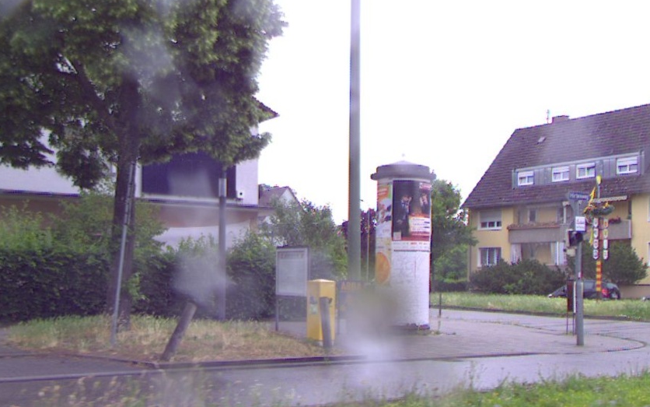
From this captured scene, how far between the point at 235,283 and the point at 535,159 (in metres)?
41.3

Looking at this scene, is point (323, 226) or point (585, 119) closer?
point (323, 226)

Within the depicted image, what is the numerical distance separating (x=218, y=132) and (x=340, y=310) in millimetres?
5401

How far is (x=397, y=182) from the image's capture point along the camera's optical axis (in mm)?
19366

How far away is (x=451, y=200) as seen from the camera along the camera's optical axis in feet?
194

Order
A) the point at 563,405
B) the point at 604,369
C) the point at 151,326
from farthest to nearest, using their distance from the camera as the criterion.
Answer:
the point at 151,326, the point at 604,369, the point at 563,405

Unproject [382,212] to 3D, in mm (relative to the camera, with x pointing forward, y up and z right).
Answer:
(19467, -216, 1394)

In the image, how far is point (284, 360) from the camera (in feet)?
42.8

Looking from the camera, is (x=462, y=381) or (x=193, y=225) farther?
(x=193, y=225)

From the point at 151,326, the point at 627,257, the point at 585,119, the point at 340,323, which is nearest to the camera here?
the point at 151,326

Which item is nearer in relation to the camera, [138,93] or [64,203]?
[138,93]

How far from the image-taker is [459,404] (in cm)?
754

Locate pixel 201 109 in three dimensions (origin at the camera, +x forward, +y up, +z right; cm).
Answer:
(1494, 175, -242)

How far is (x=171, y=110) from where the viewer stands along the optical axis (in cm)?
1844

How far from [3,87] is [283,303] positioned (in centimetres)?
1158

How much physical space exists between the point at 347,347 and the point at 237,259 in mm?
8058

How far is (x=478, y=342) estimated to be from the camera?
54.9 feet

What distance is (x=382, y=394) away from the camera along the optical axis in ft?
26.4

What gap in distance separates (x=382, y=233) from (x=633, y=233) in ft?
120

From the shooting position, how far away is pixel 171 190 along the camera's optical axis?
84.4 feet

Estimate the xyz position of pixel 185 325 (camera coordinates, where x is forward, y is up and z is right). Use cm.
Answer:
(1576, -246, -295)

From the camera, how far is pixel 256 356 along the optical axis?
12.7 metres

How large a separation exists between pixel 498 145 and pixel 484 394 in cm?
5918
